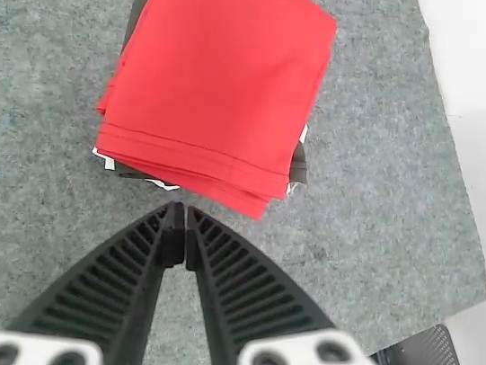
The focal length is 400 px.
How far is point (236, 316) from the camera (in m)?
0.087
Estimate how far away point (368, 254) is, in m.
0.387
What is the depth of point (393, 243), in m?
0.399
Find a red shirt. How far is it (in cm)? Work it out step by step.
Pixel: (217, 68)
Opposite edges: (126, 42), (313, 102)
Span in the image = √((313 − 126)² + (102 − 42)²) = 196 px
Physical span ≈ 15.0 cm
Distance = focal length × physical span ÷ span in the image = 400 × 15.0 ÷ 196 = 30.6 cm
